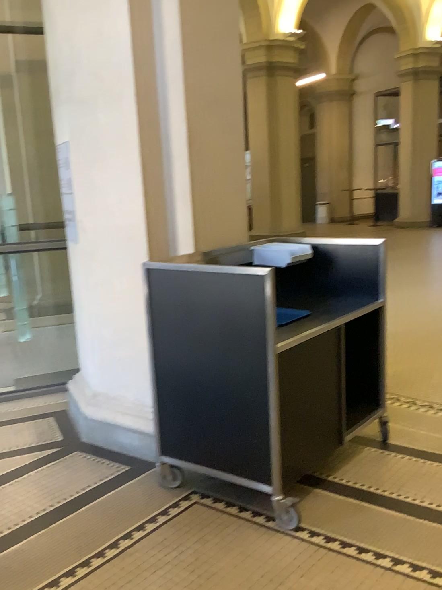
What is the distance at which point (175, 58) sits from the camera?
346 cm

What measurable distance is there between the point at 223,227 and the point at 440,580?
7.30 ft

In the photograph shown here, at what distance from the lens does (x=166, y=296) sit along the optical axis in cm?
304

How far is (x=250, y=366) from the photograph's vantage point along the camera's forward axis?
9.34 ft

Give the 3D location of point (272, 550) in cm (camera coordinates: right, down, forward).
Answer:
(22, 109, 272)

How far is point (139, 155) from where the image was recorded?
3.52 meters

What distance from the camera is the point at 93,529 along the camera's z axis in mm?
2957

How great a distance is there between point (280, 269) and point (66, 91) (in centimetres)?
160

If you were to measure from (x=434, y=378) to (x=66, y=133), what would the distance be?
10.1ft

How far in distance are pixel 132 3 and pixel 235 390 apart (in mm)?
2111

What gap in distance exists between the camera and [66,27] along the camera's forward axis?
11.9ft

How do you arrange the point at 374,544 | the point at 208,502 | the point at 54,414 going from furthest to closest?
1. the point at 54,414
2. the point at 208,502
3. the point at 374,544

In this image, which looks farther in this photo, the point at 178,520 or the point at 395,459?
the point at 395,459

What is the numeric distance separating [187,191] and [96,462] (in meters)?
1.63

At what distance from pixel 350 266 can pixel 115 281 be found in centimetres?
139

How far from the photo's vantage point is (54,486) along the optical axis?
11.2 ft

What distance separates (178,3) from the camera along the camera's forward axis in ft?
11.3

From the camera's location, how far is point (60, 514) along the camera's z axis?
3.11m

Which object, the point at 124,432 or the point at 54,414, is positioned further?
the point at 54,414

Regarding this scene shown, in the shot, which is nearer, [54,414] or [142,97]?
[142,97]

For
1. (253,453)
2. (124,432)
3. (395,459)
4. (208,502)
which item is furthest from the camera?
(124,432)

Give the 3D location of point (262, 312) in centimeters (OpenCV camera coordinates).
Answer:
(18, 7, 275)

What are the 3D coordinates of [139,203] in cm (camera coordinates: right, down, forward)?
(-45, -50, 356)
